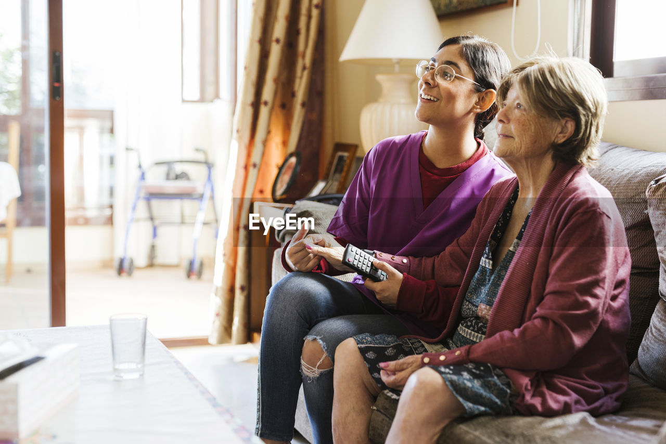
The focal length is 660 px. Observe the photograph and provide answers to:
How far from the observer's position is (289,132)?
301cm

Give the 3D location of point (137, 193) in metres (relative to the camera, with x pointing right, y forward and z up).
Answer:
(-1.33, 4.48, 0.19)

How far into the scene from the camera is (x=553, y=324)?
42.9 inches

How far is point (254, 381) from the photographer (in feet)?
8.34

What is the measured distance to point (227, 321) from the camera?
119 inches

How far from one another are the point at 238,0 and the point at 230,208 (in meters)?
1.03

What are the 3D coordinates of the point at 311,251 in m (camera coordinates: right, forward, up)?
(-0.05, 1.67, -0.08)

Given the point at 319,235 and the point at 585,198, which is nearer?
the point at 585,198

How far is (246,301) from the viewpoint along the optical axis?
9.73 ft

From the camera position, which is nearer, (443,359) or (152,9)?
(443,359)

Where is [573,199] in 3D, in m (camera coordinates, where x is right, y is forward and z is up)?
(0.42, 1.17, 0.04)

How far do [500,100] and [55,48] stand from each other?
2.02 meters

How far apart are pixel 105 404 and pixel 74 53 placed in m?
3.37

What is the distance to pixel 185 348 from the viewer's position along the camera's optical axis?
302cm

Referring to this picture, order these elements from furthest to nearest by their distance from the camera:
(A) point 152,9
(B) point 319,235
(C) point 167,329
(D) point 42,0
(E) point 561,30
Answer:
1. (A) point 152,9
2. (C) point 167,329
3. (D) point 42,0
4. (E) point 561,30
5. (B) point 319,235

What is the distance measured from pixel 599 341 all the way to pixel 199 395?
0.68 meters

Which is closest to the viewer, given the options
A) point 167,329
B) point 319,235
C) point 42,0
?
point 319,235

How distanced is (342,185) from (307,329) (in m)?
1.20

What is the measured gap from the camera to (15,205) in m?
2.84

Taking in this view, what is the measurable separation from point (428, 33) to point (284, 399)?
1.44m

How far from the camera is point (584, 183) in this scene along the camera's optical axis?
121 cm

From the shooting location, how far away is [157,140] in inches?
180

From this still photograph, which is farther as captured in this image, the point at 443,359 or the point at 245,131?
the point at 245,131
